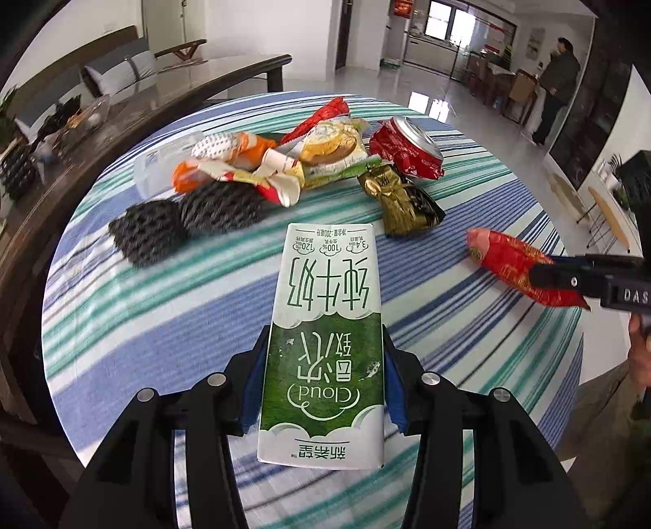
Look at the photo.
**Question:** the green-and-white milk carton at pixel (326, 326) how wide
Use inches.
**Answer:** ~1.9 inches

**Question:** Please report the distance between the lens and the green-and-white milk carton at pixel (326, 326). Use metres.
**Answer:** ~0.104 metres

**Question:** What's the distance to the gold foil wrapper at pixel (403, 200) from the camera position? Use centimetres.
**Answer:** ~19.2 centimetres

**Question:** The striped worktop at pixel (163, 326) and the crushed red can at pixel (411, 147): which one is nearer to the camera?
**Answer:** the striped worktop

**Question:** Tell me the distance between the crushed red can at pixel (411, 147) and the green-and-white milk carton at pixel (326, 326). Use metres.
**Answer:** ~0.186 metres

